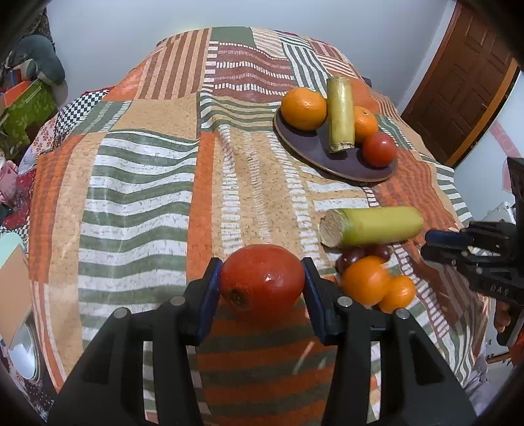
What width must the gripper clear to close on the red tomato @ (262, 278)?
A) 0.196 m B) 0.423 m C) 0.091 m D) 0.042 m
D)

Farther one, the patchwork cloth @ (177, 172) or the dark purple plate?
A) the dark purple plate B) the patchwork cloth
A)

Along the viewing direction, how far away is the red tomato @ (262, 278)?
A) 0.215 m B) 0.139 m C) 0.090 m
C)

